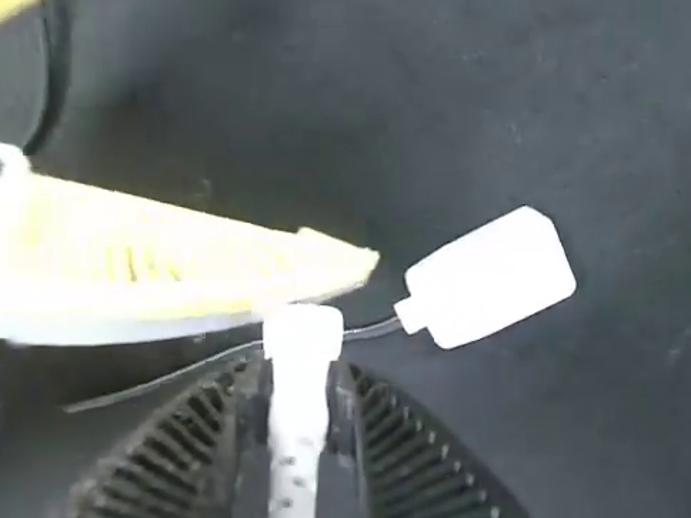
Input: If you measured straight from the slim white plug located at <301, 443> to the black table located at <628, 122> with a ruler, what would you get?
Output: Roughly 6.3 inches in a straight line.
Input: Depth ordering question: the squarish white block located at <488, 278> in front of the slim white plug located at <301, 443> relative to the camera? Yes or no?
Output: No.
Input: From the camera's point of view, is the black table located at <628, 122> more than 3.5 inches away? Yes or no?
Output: Yes.
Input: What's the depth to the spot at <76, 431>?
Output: 9.6 inches.
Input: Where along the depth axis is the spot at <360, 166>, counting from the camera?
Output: 8.6 inches from the camera.
